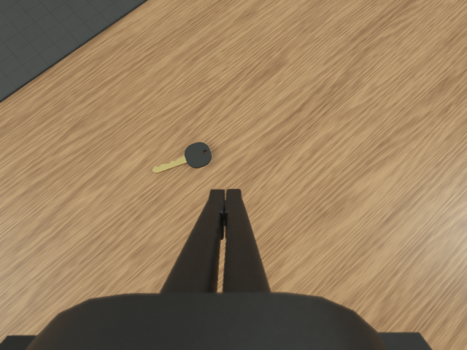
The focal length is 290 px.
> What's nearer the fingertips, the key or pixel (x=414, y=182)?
key
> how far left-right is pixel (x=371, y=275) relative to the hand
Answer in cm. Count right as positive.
12.2
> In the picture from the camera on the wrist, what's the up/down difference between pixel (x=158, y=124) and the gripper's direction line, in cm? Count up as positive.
2.2
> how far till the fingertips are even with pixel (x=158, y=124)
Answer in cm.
15.1
